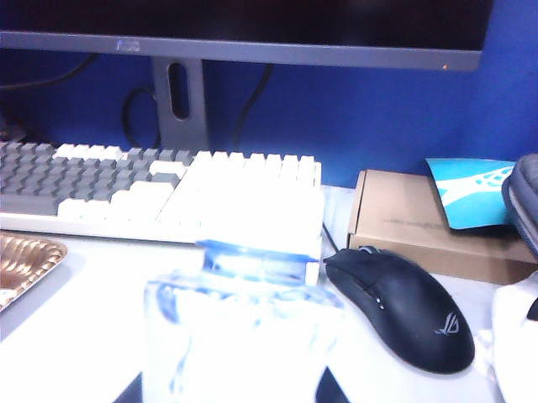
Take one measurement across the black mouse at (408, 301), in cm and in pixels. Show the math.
Actual size ≈ 5.6 cm
Endpoints: (376, 330), (435, 278)
Size in pixels = √((435 - 376)² + (330 - 278)²) = 79 px
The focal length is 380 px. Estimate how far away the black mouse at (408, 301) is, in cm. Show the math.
Depth = focal length × actual size / size in pixels = 380 × 5.6 / 79 = 26.9 cm
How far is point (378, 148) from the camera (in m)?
0.478
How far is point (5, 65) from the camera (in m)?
0.542
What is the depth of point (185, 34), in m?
0.345
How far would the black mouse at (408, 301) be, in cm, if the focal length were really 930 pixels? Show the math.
Depth = focal length × actual size / size in pixels = 930 × 5.6 / 79 = 65.9 cm
